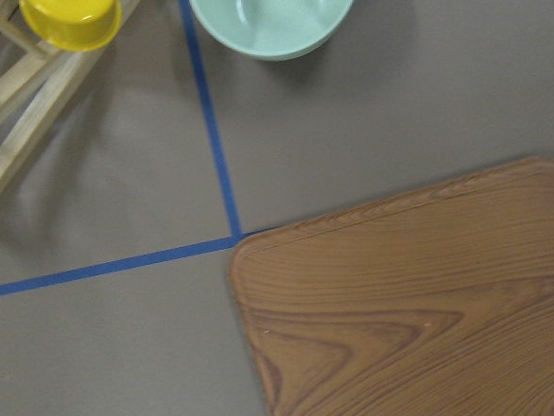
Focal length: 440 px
Does the point at [118, 90] lie beyond 29 in of the camera? Return a boolean. -> false
Tell me if the point at [332, 9] is beyond 23 in from the camera. Return a boolean. -> false
What's the camera's distance to the brown wooden board at pixel [419, 307]? -> approximately 14.2 in
